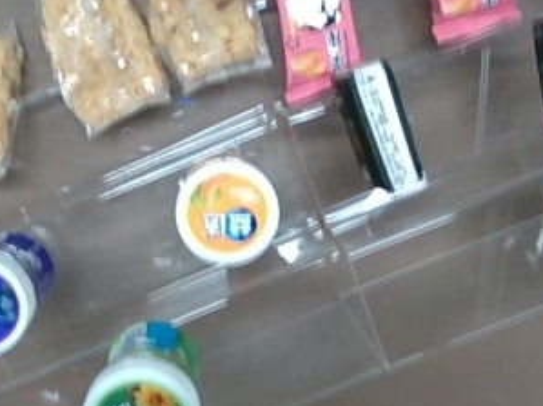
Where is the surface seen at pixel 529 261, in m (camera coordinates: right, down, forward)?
(0.204, 0.047, 0.567)

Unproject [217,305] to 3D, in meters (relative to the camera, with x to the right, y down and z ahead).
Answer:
(-0.043, 0.081, 0.548)

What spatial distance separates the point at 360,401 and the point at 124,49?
331mm

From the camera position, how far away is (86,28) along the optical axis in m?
0.484

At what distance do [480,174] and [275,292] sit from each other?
0.184 metres

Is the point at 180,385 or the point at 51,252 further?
the point at 51,252

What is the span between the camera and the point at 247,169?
36.6cm

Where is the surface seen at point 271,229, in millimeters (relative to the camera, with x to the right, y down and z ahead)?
(0, 14, 371)

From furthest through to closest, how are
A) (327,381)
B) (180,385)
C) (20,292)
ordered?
(327,381) → (20,292) → (180,385)

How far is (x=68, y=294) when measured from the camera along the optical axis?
1.761ft

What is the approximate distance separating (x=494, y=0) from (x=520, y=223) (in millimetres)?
181

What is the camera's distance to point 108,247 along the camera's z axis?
0.535 meters

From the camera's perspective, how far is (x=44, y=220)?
52.8 cm

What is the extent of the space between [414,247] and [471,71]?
0.141m

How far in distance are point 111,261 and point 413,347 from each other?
0.249 meters

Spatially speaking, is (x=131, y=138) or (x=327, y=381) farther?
(x=327, y=381)

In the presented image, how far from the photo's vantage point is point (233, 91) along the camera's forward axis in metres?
0.528

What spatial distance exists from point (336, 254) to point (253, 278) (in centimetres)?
6.8

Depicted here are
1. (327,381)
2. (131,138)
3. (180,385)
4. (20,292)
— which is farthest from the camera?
(327,381)

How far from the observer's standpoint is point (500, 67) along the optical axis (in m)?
0.545

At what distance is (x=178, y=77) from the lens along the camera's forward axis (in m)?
0.473

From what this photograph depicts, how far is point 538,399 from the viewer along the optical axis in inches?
22.94

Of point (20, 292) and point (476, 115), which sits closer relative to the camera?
point (20, 292)
